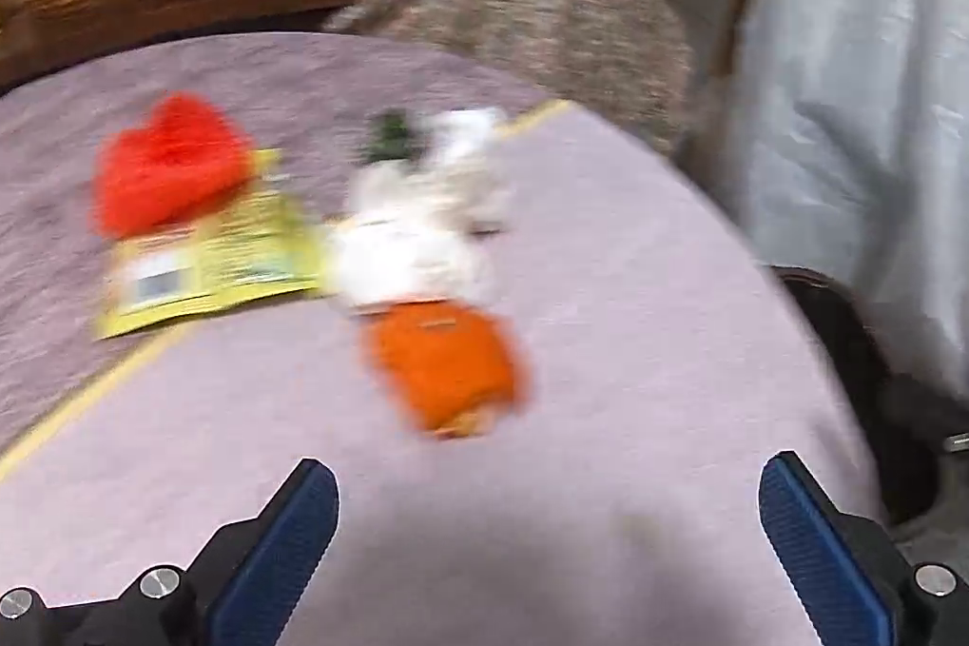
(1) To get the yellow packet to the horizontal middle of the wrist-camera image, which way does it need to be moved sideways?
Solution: right
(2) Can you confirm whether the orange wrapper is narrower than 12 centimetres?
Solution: yes
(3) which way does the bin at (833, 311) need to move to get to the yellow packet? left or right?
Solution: left
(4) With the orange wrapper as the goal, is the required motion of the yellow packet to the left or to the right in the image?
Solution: right
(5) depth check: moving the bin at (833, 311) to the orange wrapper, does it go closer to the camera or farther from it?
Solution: closer
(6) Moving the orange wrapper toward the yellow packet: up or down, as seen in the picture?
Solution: up
